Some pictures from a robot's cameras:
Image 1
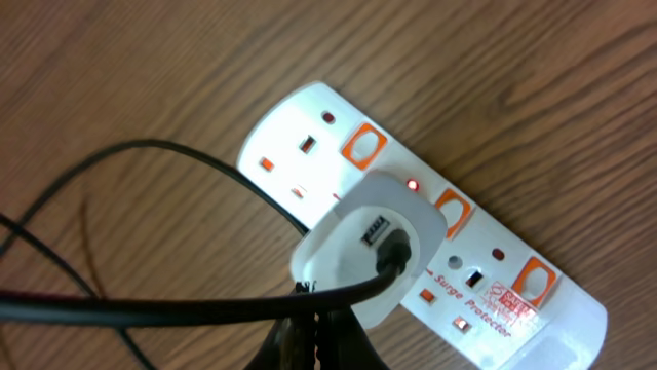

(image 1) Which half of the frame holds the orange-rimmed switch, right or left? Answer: right
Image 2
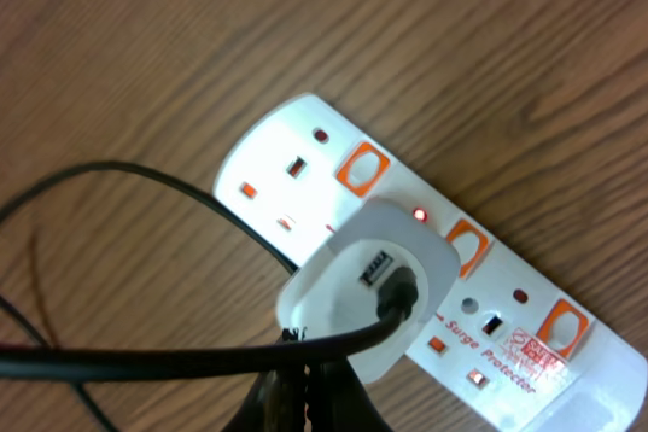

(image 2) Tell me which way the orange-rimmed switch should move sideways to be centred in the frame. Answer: left
